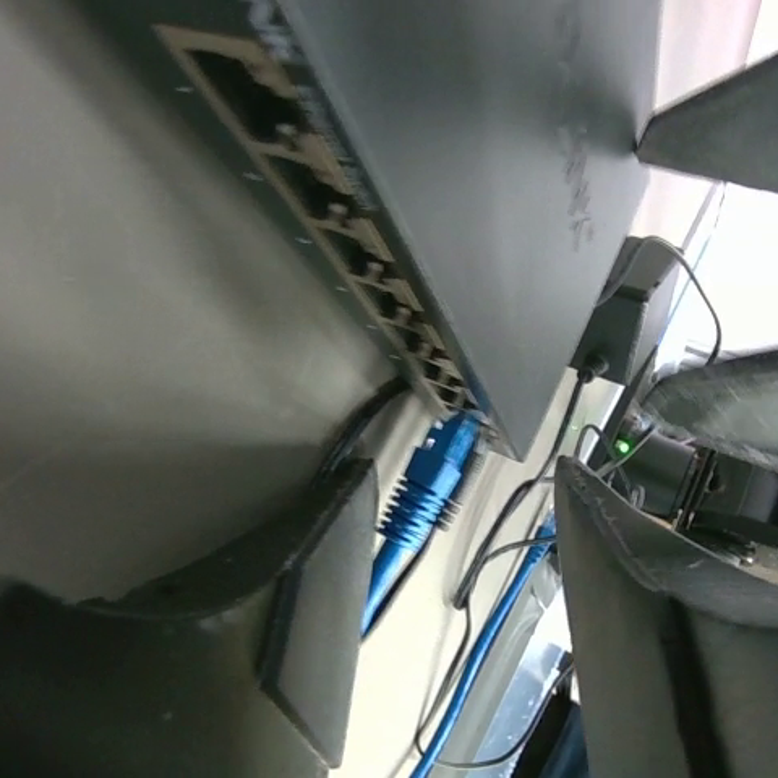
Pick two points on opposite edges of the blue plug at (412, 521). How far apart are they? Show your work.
Physical size ≈ 1.2 cm
Opposite edges: (387, 509), (431, 531)
Size in pixels = sqrt((431 - 387)^2 + (531 - 509)^2) = 49 px
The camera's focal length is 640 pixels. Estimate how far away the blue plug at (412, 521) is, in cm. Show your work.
Depth = focal length * physical size / size in pixels = 640 * 1.2 / 49 = 15.7 cm
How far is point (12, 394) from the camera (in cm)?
6.9
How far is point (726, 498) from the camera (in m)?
0.441
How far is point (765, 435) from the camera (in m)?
0.120
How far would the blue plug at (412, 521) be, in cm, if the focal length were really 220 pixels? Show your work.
Depth = focal length * physical size / size in pixels = 220 * 1.2 / 49 = 5.4 cm
